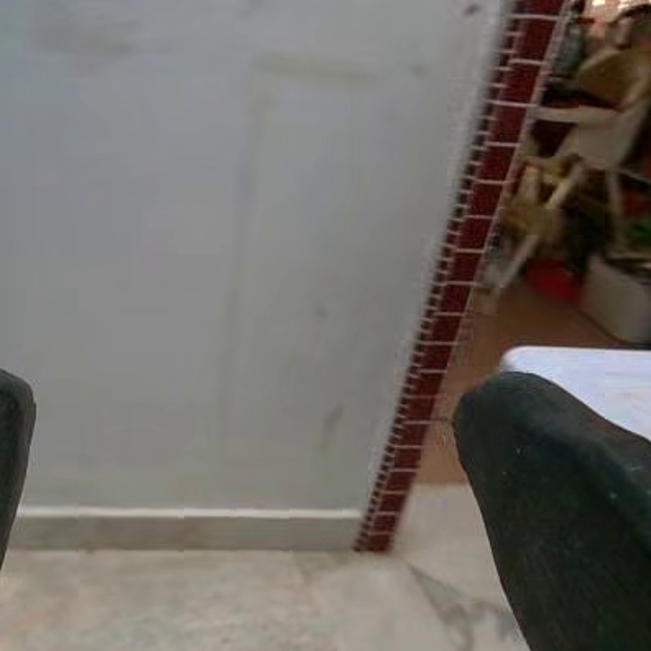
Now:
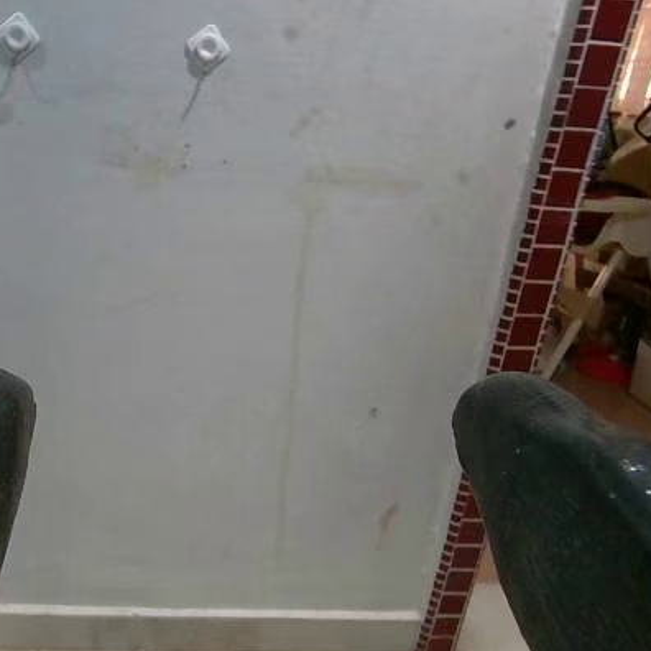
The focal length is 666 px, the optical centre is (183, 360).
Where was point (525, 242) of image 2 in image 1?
[479, 139]
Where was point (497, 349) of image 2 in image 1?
[446, 252]
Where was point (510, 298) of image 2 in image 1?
[462, 198]
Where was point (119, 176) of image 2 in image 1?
[56, 57]
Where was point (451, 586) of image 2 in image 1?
[391, 485]
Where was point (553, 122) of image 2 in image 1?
[515, 8]
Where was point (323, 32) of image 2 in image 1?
out of view
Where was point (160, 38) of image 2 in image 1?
out of view
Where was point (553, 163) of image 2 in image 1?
[512, 54]
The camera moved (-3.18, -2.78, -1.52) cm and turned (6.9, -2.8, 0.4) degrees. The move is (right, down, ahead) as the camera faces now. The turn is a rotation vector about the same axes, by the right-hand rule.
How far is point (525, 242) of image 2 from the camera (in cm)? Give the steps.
In image 1: (479, 139)
Lens distortion: small
Without the rotation = (479, 139) rotated by (-6.9, 2.8, -0.4) degrees = (507, 219)
Parallax in y = 219 − 242 = -23 px
Pixels from centre = 219 − 360 = -141 px
Depth = (focal length × move down − pixels from centre × move ahead) ÷ parallax = (666 × (-2.78) − (-141) × (-1.52)) ÷ (-23) = (-1851.48 − 214.32) ÷ (-23) = -2065.8 ÷ (-23) = 89.8 cm
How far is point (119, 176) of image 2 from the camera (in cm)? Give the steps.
In image 1: (56, 57)
Lens distortion: small
Without the rotation = (56, 57) rotated by (-6.9, 2.8, -0.4) degrees = (93, 152)
Parallax in x = 93 − 119 = -26 px
Pixels from centre = 93 − 183 = -90 px
Depth = (focal length × move right − pixels from centre × move ahead) ÷ parallax = (666 × (-3.18) − (-90) × (-1.52)) ÷ (-26) = (-2117.88 − 136.8) ÷ (-26) = -2254.68 ÷ (-26) = 86.7 cm
